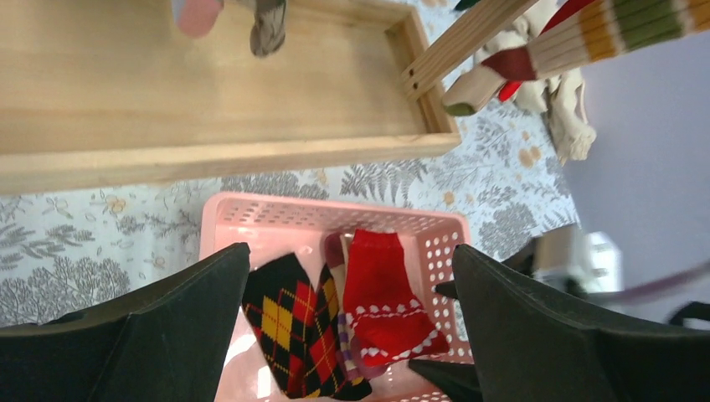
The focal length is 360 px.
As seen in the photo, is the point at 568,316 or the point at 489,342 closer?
the point at 568,316

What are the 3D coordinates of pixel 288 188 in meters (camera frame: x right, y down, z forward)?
(-0.081, -0.020, 0.424)

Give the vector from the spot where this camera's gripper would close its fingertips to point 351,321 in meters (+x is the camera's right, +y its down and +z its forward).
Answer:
(-0.003, 0.095, 0.201)

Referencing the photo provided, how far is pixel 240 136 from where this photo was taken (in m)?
0.409

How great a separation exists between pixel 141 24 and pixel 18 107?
147 millimetres

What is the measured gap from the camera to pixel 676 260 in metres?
0.646

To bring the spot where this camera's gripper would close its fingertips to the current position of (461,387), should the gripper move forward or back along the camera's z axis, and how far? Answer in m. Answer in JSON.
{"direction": "forward", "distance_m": 0.131}

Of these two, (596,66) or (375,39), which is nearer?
(375,39)

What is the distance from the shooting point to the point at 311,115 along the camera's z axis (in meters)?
0.464

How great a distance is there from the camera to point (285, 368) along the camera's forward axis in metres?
0.352

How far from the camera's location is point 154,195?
351 millimetres

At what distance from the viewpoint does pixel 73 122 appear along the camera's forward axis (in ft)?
1.086

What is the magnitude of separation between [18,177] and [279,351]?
0.260m

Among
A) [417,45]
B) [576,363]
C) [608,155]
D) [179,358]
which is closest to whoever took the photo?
[576,363]

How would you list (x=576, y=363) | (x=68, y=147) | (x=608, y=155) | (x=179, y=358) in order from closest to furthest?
(x=576, y=363)
(x=179, y=358)
(x=68, y=147)
(x=608, y=155)

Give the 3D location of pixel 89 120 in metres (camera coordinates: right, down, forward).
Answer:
(-0.255, -0.081, 0.338)

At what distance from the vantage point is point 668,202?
2.127ft

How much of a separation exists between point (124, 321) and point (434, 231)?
1.363 ft

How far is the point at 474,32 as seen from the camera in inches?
17.47

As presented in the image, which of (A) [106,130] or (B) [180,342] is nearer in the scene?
(B) [180,342]

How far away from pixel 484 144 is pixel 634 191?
331 mm

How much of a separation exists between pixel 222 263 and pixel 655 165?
0.813m

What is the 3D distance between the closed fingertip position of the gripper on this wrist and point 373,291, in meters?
0.235

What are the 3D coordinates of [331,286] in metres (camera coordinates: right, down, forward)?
(-0.028, 0.092, 0.404)

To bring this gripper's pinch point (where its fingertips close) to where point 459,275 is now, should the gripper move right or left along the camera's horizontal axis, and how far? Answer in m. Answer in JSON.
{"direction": "right", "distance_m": 0.042}

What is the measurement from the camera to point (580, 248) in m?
0.214

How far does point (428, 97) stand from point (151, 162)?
39.1cm
